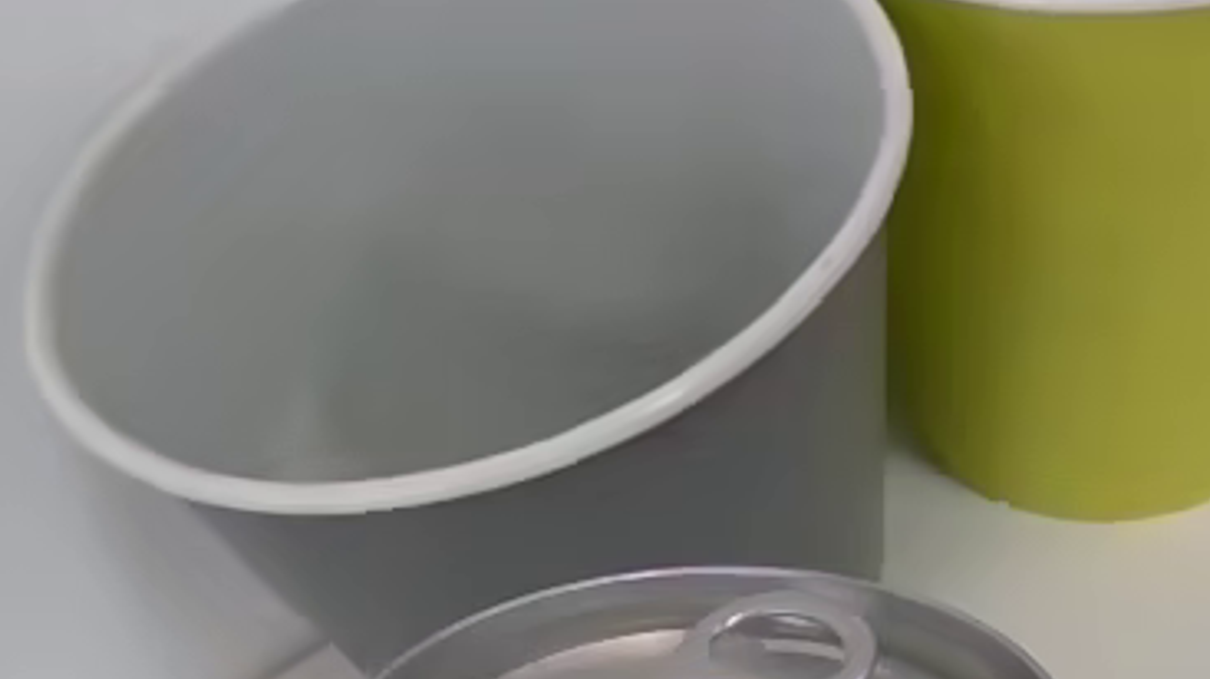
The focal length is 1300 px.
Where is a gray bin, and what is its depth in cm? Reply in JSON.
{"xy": [492, 281], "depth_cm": 41.2}
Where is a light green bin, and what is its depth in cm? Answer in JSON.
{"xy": [1149, 70], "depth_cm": 30.2}
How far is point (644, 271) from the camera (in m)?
0.409
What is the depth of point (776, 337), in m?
0.245
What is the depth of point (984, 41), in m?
0.306
